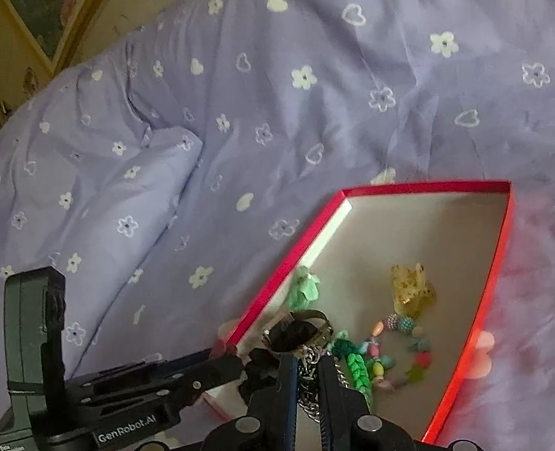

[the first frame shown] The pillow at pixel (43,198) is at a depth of 25 inches.
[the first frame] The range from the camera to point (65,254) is 23 inches.
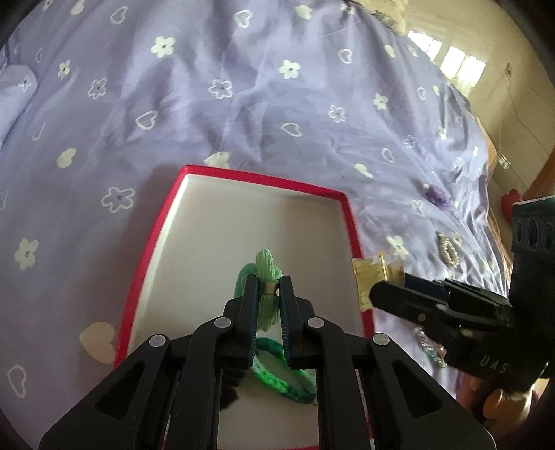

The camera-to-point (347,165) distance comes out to 13 inches.
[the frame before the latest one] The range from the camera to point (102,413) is 5 inches.
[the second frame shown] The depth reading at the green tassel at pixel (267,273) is 5 inches.
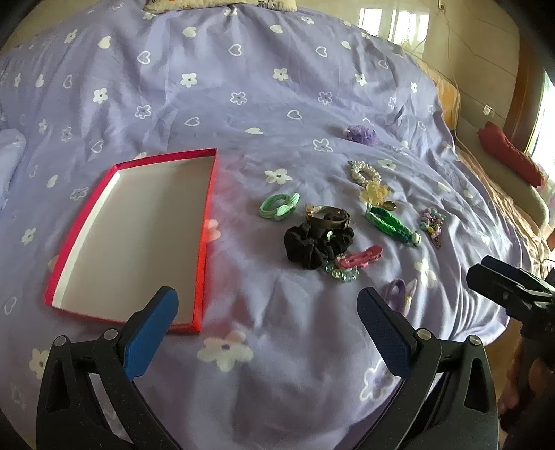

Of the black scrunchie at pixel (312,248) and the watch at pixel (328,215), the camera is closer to the black scrunchie.
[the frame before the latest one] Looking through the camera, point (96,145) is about 9 inches away.
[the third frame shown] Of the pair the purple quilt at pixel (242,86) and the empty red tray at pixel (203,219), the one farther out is the purple quilt.
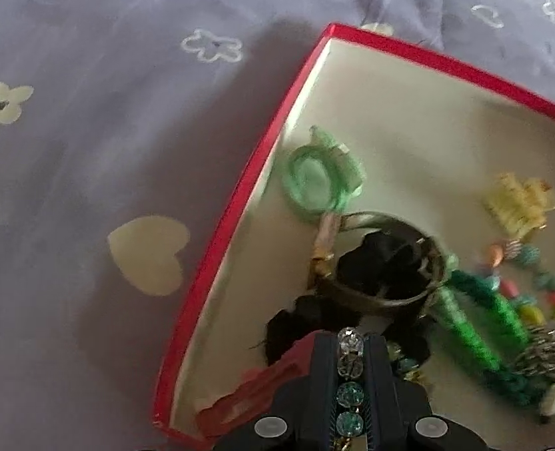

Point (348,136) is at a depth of 9 inches.
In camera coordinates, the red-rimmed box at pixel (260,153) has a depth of 8 inches.
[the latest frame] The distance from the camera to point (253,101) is 9 inches.
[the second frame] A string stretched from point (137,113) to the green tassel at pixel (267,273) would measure 13 inches.
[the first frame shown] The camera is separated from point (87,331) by 20 inches.
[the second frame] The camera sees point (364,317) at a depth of 7 inches.
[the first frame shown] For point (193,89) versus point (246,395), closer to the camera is point (246,395).
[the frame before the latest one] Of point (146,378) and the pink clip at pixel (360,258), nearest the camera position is point (146,378).
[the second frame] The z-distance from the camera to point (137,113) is 10 inches.
